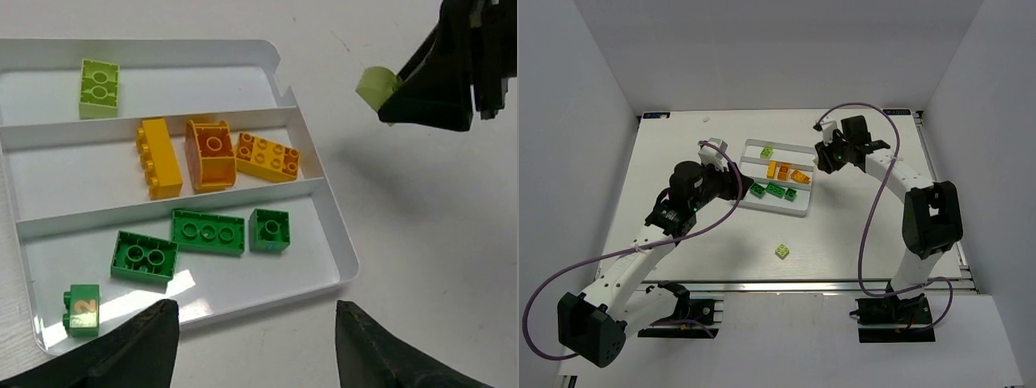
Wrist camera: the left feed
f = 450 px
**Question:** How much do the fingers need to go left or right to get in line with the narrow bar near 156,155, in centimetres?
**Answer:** 9.1 to the left

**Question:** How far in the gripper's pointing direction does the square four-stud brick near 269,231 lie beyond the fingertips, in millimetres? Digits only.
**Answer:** 197

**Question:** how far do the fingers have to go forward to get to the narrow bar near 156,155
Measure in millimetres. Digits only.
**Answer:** 220

